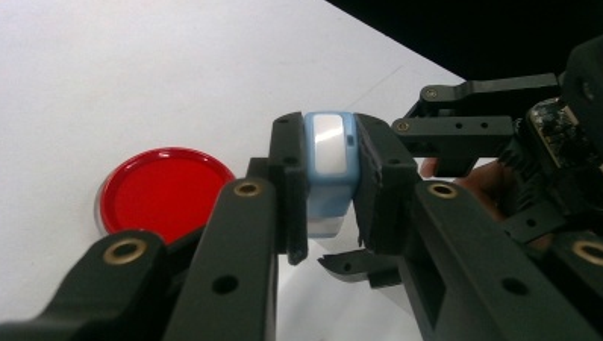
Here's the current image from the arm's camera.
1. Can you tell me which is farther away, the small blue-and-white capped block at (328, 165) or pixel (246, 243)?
The small blue-and-white capped block at (328, 165) is deeper.
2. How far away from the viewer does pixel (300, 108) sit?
11.8 in from the camera.
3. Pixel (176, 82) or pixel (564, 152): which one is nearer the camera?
The nearer one is pixel (564, 152).
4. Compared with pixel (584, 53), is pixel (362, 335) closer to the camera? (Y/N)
N
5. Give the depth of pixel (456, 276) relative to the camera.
2.3 in, roughly.
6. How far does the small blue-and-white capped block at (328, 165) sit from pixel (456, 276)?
2.0 in
